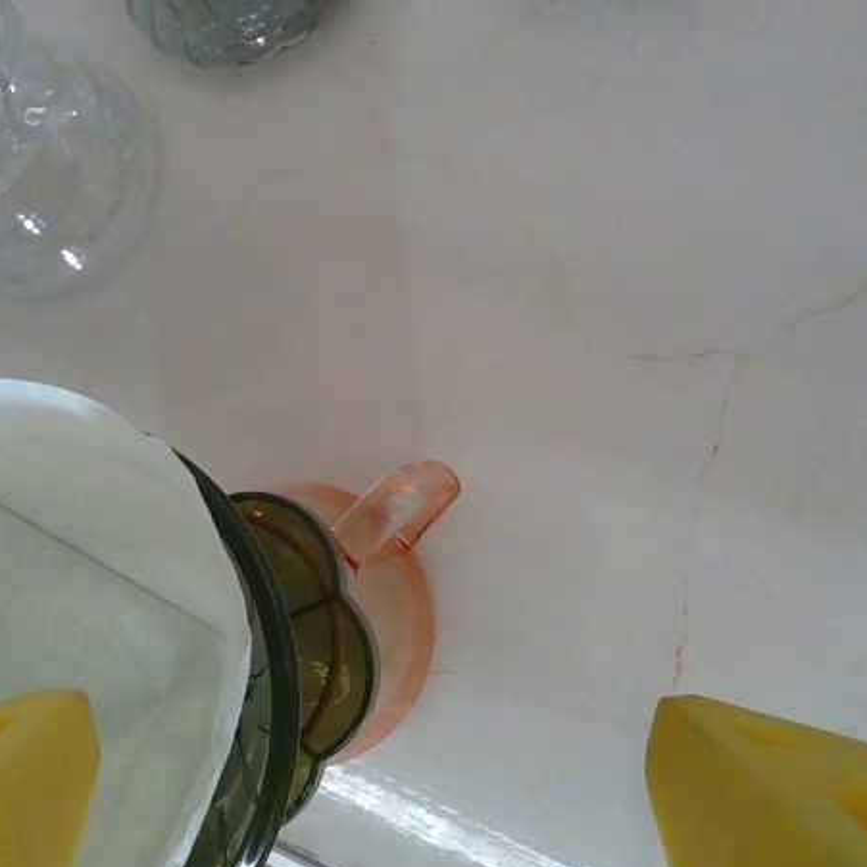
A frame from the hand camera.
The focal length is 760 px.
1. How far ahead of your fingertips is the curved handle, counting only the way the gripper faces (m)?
roughly 0.126m
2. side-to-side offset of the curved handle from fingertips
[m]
right: 0.008m
